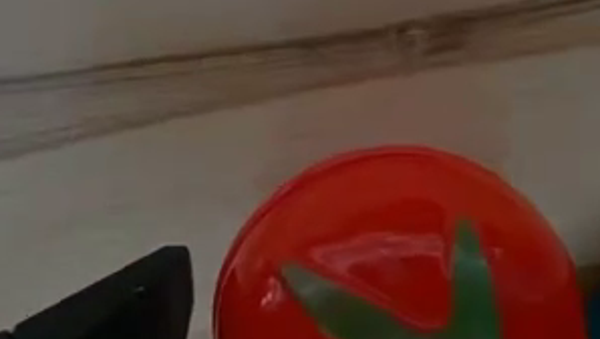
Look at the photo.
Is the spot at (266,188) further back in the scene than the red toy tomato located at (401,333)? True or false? True.
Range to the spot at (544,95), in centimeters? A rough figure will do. 11
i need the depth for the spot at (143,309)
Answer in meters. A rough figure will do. 0.09
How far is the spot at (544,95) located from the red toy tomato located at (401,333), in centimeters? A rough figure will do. 6
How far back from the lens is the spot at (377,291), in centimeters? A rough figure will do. 8
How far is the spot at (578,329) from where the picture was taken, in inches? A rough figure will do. 3
